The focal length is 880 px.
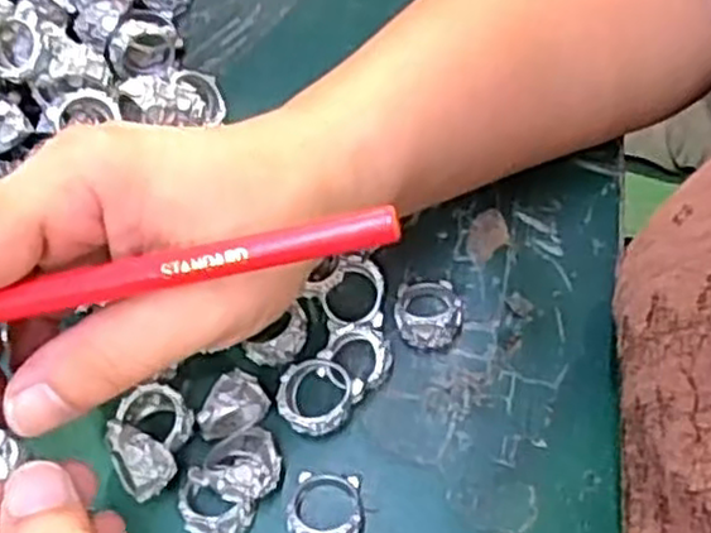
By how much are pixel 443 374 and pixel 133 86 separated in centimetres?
14.7

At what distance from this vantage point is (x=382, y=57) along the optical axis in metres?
0.265

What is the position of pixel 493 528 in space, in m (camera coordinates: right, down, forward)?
(0.044, 0.083, 0.281)

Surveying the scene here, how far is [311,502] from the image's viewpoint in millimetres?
285

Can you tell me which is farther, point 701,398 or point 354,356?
point 354,356

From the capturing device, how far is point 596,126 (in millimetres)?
304

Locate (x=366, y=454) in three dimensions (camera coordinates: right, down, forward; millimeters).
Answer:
(4, 62, 292)

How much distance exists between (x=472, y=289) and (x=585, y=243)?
0.151ft

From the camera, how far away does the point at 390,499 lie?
28.6 centimetres

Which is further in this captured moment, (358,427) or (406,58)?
(358,427)

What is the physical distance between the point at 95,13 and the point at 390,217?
19.2cm

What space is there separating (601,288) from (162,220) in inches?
6.56

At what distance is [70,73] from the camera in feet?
1.009

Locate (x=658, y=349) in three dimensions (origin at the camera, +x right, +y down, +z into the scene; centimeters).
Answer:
(7.6, 2.1, 22.1)

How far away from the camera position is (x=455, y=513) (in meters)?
0.284

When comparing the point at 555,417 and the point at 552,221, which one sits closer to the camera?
the point at 555,417

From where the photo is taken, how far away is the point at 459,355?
0.303 metres

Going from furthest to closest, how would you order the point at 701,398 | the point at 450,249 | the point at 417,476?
the point at 450,249 → the point at 417,476 → the point at 701,398

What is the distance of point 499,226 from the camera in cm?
32.2

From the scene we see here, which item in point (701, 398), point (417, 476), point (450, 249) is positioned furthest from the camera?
point (450, 249)

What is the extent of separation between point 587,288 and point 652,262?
7.8cm

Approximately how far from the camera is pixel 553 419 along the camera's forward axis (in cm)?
29.4

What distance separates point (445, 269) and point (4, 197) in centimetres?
16.1
